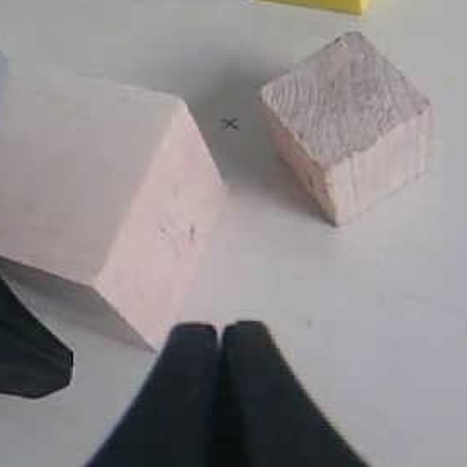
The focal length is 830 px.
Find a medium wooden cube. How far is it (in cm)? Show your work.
Location: (350, 121)
Edge pixels: (309, 58), (395, 189)
Apparent size = sqrt((395 - 309)**2 + (189 - 58)**2) = 157 px
Actual size ~ 6.5 cm
Distance = focal length * actual size / apparent size = 830 * 6.5 / 157 = 34.4 cm
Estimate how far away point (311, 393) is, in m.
0.323
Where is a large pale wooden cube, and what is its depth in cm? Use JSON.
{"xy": [104, 192], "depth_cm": 29.4}
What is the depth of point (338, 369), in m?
0.324
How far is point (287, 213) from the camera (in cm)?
36.3
